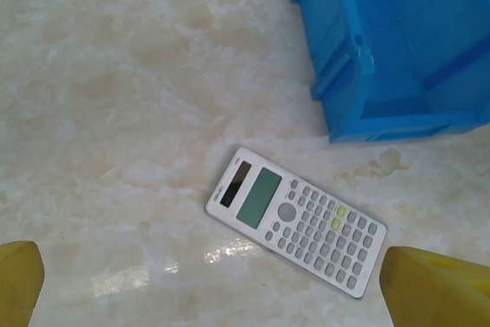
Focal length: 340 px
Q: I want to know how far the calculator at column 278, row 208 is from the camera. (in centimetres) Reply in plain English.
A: The camera sees the calculator at column 278, row 208 at a depth of 33.9 cm.
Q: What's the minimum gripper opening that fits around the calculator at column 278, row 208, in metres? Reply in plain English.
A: The true width of the calculator at column 278, row 208 is 0.079 m.
